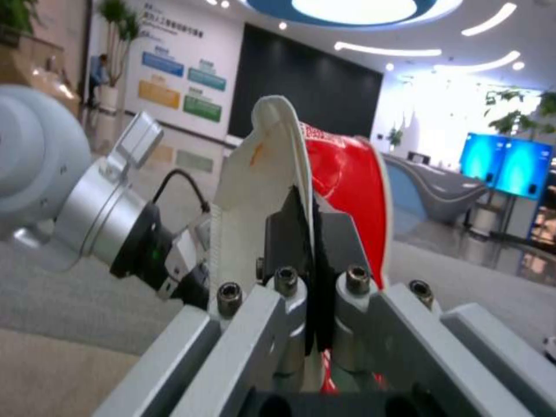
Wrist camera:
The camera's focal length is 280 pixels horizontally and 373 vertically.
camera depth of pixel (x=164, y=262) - 35.4cm
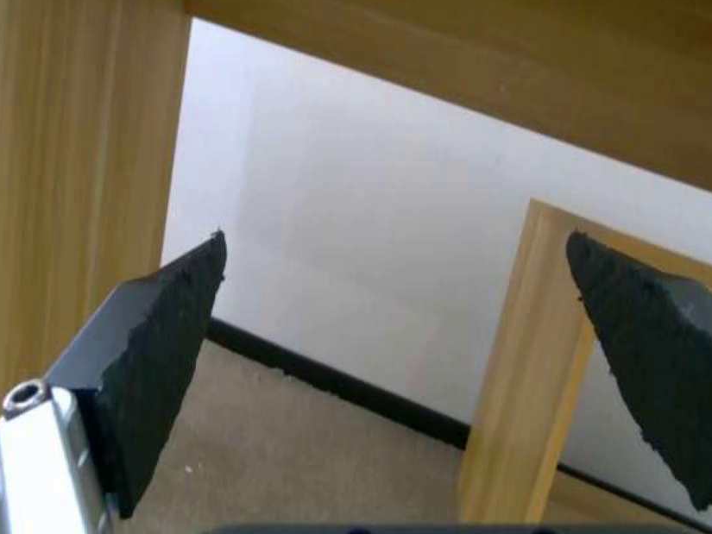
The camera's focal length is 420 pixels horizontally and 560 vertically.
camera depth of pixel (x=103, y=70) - 54.1cm
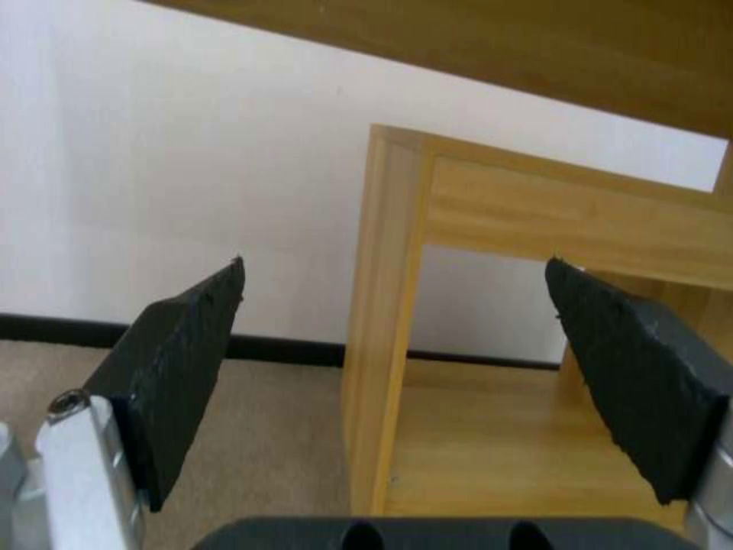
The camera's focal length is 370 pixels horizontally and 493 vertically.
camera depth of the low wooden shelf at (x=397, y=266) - 45.1cm
